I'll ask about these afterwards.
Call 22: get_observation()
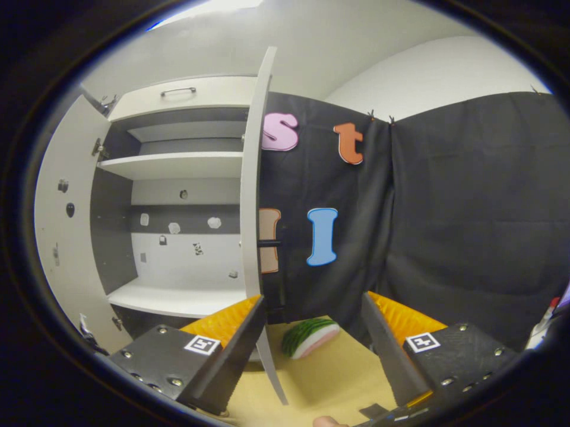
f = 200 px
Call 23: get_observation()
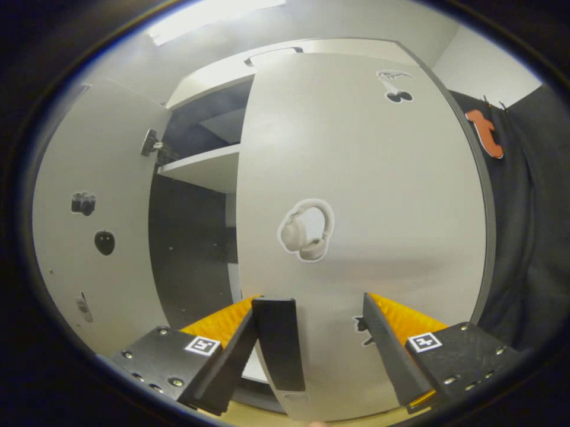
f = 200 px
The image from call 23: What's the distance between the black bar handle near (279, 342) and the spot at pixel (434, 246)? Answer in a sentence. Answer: Going straight from the black bar handle near (279, 342) to the spot at pixel (434, 246) covers 6.1 in.
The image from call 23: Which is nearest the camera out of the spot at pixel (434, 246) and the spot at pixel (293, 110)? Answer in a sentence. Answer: Checking the spot at pixel (434, 246) against the spot at pixel (293, 110), the one with less depth is the spot at pixel (434, 246).
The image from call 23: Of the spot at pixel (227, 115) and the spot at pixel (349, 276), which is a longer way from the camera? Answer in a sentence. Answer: Of the two, the spot at pixel (227, 115) and the spot at pixel (349, 276), the farther is the spot at pixel (227, 115).
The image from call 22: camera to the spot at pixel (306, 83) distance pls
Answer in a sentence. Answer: The photo places the spot at pixel (306, 83) at a depth of 72.7 in.
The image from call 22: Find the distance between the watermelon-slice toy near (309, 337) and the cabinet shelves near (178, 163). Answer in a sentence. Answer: The actual distance between the watermelon-slice toy near (309, 337) and the cabinet shelves near (178, 163) is close to 33.1 in.
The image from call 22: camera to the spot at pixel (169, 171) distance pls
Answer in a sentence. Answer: Looking through the camera, the spot at pixel (169, 171) is about 21.0 in away.
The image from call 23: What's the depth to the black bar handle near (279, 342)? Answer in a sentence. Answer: The z-distance from the camera to the black bar handle near (279, 342) is 4.5 in.
